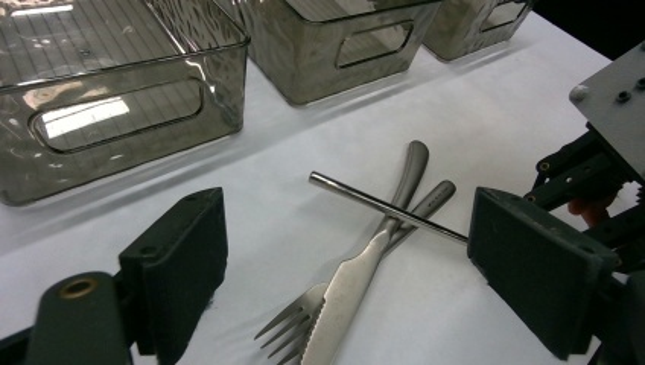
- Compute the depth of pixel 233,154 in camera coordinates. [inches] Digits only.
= 9.4
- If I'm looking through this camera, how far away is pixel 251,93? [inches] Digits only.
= 11.0
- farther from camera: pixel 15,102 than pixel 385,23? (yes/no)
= No.
